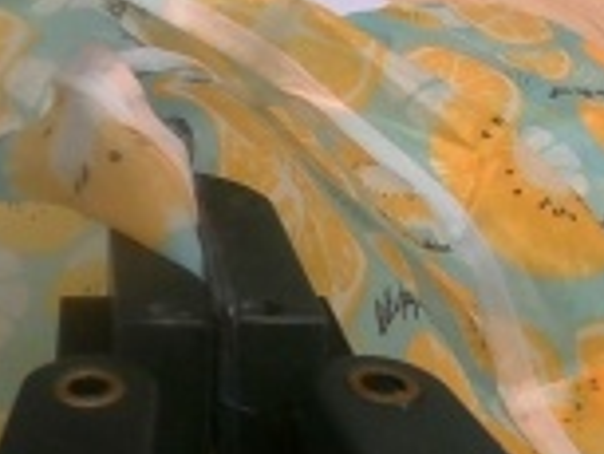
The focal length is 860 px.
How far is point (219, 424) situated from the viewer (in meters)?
0.08

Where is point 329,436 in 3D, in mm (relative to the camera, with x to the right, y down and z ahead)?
(2, 17, 71)

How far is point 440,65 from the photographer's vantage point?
358mm

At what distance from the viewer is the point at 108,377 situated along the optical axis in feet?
0.23

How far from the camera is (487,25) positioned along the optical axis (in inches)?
15.33

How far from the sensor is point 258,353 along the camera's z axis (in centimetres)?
7.9

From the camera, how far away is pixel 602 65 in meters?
0.38

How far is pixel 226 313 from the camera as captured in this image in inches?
3.18

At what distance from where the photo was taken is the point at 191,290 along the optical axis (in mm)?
87

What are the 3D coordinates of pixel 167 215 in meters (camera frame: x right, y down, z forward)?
(-0.015, -0.001, 0.095)

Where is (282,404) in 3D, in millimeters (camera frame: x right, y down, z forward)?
(-2, 16, 80)

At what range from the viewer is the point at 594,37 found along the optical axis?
422 millimetres

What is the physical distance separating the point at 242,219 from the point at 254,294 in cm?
2.1
